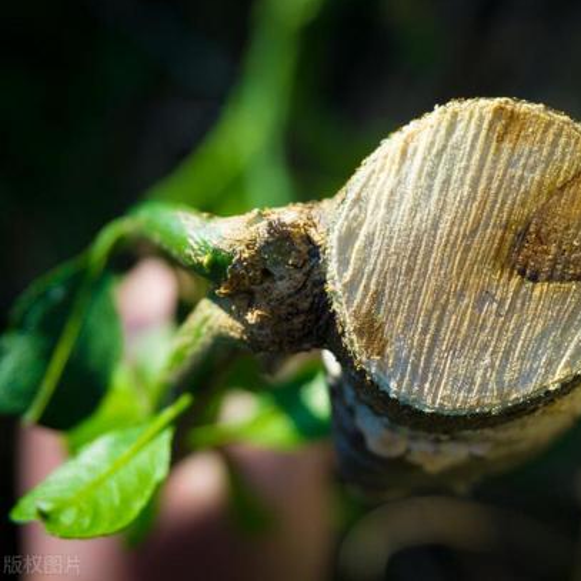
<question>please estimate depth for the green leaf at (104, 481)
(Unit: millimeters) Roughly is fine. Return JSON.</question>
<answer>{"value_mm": 191}</answer>
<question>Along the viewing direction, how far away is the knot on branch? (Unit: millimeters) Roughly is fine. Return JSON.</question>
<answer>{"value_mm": 170}</answer>
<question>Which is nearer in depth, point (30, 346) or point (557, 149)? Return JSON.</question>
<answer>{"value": "point (557, 149)"}</answer>
